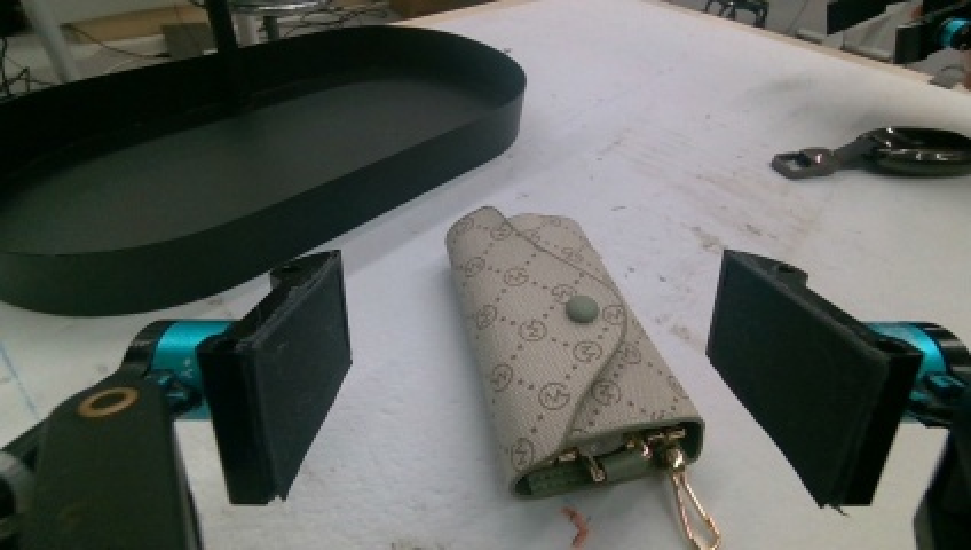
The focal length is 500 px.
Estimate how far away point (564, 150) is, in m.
0.310
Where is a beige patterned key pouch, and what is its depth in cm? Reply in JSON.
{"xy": [566, 349], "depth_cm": 14.6}
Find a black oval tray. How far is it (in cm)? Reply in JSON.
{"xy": [285, 218], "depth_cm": 19.9}
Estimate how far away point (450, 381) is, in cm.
17.2
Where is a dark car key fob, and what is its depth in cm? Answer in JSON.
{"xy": [910, 150], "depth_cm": 31.1}
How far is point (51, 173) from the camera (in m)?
0.239
